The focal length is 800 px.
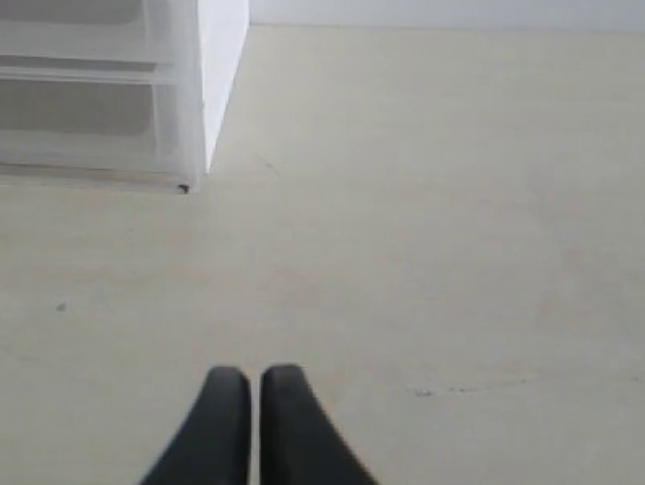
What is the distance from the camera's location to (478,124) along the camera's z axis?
53.9 cm

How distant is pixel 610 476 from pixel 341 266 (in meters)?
0.157

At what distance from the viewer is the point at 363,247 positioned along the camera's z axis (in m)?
0.431

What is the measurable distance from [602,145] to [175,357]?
311mm

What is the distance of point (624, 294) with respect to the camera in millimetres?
409

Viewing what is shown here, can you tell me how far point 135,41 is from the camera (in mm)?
424

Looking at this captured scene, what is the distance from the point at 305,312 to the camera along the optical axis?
39.0cm

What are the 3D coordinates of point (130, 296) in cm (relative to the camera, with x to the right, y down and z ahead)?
(-9.6, 2.7, 39.4)

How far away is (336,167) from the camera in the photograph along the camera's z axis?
491mm

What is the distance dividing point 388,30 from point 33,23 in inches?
12.67

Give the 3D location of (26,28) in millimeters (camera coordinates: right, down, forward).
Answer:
(-162, -117, 424)

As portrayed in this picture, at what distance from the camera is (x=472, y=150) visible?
51.2cm

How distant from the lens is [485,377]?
1.188ft

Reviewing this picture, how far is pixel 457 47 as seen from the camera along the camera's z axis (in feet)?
2.077

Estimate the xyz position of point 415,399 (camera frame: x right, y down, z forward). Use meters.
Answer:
(0.040, 0.067, 0.350)

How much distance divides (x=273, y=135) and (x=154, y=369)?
211 mm

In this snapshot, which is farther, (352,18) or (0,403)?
(352,18)

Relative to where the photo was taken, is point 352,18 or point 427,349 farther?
point 352,18

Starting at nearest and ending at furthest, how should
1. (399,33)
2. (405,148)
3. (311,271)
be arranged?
(311,271) → (405,148) → (399,33)

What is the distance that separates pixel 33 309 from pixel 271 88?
260 millimetres

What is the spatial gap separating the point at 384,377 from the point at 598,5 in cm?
42.2

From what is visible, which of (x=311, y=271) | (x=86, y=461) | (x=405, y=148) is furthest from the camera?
(x=405, y=148)
